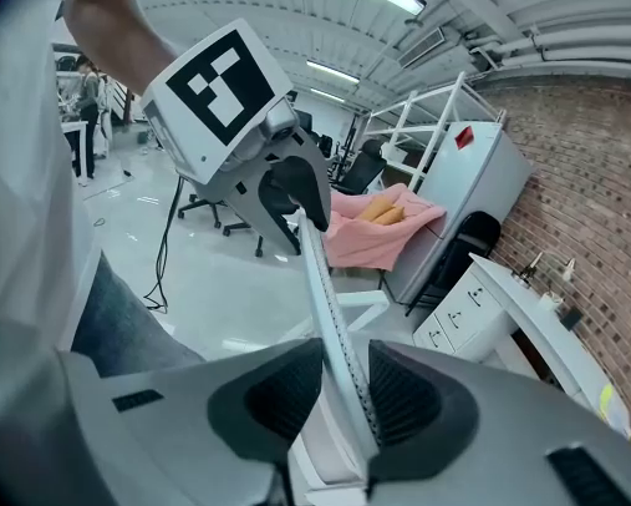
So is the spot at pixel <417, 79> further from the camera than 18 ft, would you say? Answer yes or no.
no
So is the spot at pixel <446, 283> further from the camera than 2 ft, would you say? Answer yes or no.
yes
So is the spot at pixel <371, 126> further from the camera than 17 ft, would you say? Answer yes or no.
no
